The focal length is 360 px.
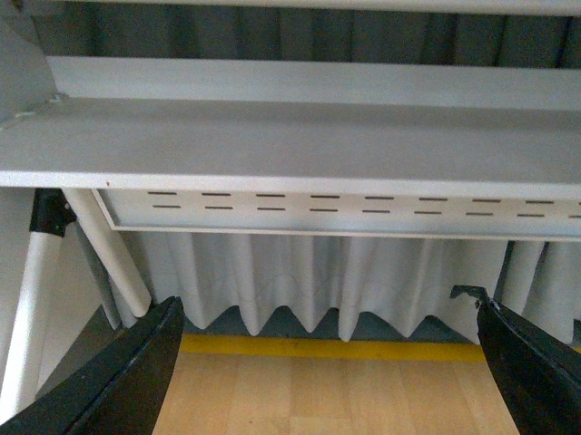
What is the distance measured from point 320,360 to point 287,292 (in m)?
0.165

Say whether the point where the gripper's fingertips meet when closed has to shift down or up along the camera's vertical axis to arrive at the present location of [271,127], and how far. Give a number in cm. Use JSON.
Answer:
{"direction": "up", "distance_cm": 15.4}

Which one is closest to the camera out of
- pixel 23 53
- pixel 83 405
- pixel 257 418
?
pixel 83 405

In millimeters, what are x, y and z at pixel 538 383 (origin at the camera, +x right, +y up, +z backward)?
(52, -34, -75)

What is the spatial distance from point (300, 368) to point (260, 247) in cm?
27.5

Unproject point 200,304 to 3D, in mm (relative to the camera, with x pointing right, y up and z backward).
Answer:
(-187, -169, -753)

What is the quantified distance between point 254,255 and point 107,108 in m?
0.377

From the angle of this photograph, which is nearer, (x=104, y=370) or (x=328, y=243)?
(x=104, y=370)

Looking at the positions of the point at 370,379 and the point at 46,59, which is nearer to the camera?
the point at 46,59

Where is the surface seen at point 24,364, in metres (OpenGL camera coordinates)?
(-0.357, -0.191, -0.482)

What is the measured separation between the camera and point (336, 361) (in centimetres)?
79.3

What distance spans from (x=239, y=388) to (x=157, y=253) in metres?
0.322

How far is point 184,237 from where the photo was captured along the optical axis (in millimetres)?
717

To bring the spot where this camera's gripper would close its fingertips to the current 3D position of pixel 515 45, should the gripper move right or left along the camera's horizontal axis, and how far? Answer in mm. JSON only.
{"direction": "right", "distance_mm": 331}

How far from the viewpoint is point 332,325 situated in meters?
0.855

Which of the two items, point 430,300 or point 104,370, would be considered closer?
point 104,370

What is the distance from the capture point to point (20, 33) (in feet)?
1.656

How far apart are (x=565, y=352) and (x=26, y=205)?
2.267 feet

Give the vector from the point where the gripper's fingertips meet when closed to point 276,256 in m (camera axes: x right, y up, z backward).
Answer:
(-0.038, -0.051, -0.672)

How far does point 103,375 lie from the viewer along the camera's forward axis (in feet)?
0.225

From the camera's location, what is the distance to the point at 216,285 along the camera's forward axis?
0.801 metres

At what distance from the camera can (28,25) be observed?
512 mm

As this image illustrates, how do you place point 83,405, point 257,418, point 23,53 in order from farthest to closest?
point 257,418 → point 23,53 → point 83,405

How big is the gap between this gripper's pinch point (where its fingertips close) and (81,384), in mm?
60

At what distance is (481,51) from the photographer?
1.810 feet

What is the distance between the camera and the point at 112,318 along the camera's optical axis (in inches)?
29.57

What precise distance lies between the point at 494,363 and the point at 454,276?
2.377 ft
